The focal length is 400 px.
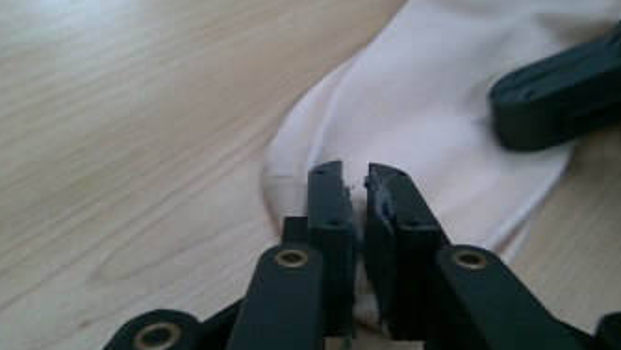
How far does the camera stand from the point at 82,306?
9.6cm

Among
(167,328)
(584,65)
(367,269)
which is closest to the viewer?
(167,328)

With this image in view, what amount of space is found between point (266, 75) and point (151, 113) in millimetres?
41

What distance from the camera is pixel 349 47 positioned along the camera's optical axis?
0.521ft

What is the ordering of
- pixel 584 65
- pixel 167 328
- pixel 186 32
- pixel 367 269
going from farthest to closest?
1. pixel 186 32
2. pixel 584 65
3. pixel 367 269
4. pixel 167 328

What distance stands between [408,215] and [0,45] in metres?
0.138

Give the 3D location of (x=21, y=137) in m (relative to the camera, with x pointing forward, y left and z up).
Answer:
(0.115, 0.082, 0.011)

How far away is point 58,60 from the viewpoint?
0.131 meters

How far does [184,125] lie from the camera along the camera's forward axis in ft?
0.418

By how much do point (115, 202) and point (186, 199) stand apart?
0.061ft

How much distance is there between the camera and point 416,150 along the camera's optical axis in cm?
12.2

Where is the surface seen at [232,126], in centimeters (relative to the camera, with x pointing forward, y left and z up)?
(13.0, 2.5, 1.5)

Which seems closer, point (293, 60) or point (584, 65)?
point (584, 65)

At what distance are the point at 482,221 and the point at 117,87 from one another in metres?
0.119

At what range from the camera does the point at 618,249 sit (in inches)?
5.24

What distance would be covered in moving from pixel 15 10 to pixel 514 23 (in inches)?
7.29

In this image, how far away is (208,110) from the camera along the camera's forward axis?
132 millimetres

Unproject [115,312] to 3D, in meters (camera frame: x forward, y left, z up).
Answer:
(0.097, 0.047, -0.033)

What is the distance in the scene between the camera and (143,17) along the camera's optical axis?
5.78 inches

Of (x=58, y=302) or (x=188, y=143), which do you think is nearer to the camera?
(x=58, y=302)

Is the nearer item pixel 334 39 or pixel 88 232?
pixel 88 232

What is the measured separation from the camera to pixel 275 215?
0.113 m

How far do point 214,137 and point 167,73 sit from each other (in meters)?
0.030
